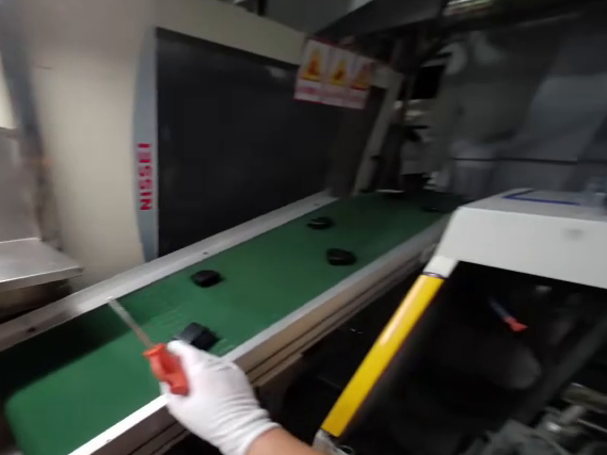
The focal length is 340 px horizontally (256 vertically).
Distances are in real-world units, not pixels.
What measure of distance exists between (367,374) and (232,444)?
34.2 cm

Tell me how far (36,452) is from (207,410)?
26.8 cm

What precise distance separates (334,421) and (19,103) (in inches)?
34.74

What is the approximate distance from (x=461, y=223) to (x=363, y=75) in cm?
98.6

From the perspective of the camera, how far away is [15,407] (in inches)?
13.46

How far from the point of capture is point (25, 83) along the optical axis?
1.660ft

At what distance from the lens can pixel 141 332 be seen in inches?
11.89

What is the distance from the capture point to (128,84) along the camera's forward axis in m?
0.633

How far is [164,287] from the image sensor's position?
627 millimetres

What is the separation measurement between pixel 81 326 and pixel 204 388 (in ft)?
1.475

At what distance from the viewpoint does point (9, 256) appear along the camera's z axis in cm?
43.5

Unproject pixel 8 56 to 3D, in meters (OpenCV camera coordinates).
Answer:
(-0.470, -0.375, 0.500)

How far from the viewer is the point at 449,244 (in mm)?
625

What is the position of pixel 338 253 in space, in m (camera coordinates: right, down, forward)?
(0.064, 0.073, 0.740)

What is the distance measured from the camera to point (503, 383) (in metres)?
0.940

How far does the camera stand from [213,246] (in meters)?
0.828

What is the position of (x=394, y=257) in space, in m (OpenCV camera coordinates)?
(0.160, 0.080, 0.721)
